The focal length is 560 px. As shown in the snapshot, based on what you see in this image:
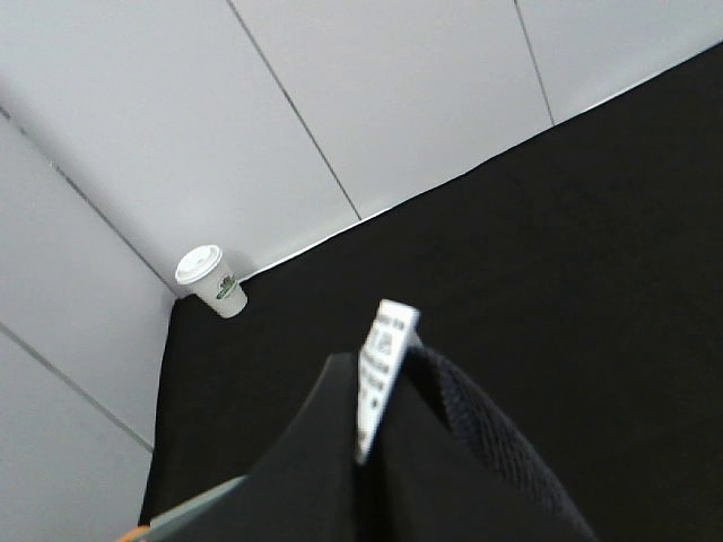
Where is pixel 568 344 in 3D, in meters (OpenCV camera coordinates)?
(0.244, 0.115, 0.654)

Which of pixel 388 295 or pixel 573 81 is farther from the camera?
pixel 573 81

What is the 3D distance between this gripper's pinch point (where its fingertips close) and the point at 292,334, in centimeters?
78.8

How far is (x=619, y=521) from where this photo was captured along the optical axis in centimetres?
49.6

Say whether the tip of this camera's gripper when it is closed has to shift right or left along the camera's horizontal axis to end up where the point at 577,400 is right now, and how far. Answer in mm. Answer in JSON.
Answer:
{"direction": "right", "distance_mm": 233}

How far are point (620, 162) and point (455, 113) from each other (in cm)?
28.1

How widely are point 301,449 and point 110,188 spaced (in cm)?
98.6

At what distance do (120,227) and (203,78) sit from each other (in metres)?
0.322

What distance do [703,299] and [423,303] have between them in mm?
347

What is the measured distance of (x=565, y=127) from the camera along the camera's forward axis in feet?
3.260

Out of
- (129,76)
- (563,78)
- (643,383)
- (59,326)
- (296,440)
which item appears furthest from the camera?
(563,78)

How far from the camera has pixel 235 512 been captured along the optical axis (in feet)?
0.210

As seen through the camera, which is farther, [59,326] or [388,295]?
[388,295]

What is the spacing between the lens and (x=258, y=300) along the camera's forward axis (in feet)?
3.321

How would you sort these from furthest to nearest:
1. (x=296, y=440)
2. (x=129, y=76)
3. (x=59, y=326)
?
(x=129, y=76), (x=59, y=326), (x=296, y=440)

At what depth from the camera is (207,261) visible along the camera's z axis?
0.966 metres

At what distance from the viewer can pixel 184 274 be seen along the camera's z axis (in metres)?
0.964

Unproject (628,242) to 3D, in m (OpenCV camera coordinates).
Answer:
(0.350, -0.005, 0.731)

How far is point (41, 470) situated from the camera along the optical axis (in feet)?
1.987

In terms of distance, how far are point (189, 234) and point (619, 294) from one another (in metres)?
0.730

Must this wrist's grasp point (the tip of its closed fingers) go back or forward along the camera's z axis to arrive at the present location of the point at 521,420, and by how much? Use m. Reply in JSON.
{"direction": "forward", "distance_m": 0.488}

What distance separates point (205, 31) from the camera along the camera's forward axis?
2.751 feet

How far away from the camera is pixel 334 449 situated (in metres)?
0.079

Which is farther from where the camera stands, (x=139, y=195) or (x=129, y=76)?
(x=139, y=195)

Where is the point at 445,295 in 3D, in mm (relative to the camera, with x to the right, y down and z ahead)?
(125, 71, 807)

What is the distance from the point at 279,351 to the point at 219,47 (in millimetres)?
477

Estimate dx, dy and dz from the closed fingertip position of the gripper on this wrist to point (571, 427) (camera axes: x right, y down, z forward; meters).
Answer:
(0.218, 0.155, 0.458)
